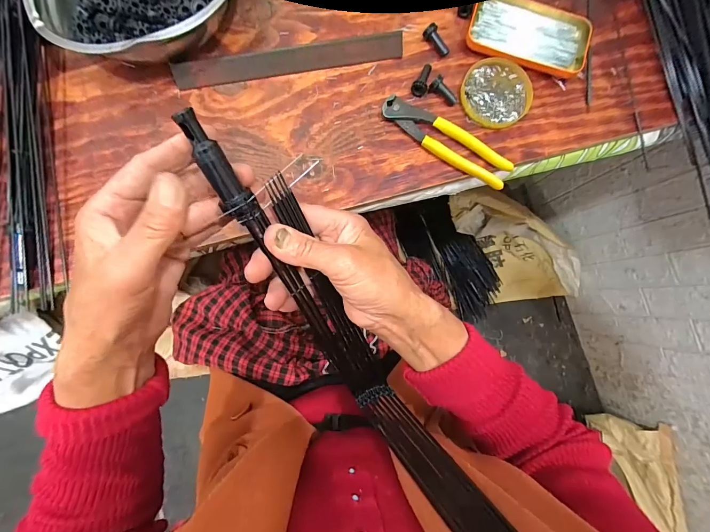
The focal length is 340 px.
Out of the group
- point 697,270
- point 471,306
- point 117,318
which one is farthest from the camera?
point 471,306

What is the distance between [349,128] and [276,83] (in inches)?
4.01

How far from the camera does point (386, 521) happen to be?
20.2cm

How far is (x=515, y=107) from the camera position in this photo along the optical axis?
1.344 ft

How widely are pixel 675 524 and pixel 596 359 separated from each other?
43.3 centimetres

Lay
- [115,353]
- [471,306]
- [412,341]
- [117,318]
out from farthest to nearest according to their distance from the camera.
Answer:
[471,306]
[412,341]
[115,353]
[117,318]

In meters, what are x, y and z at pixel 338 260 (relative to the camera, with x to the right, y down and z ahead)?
(-0.012, -0.004, 0.232)

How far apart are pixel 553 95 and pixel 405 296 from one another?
36.2cm

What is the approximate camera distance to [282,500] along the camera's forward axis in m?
0.18

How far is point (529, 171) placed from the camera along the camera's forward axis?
1.448ft

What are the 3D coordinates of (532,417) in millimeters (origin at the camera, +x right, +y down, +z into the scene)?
(147, 126, 278)

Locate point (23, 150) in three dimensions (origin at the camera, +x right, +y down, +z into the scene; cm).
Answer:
(-35.2, -12.3, 35.6)

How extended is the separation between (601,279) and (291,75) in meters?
1.04

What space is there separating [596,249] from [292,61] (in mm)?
1008

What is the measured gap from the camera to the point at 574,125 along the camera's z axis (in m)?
0.41

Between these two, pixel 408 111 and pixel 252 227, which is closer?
pixel 252 227

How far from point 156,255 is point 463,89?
0.39 m

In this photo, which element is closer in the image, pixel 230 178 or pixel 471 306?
pixel 230 178

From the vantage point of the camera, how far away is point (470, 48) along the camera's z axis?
1.355 feet

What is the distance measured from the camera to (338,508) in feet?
0.69

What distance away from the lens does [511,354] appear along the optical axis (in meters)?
1.14

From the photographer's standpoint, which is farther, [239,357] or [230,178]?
[239,357]

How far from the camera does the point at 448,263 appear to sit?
1132 millimetres
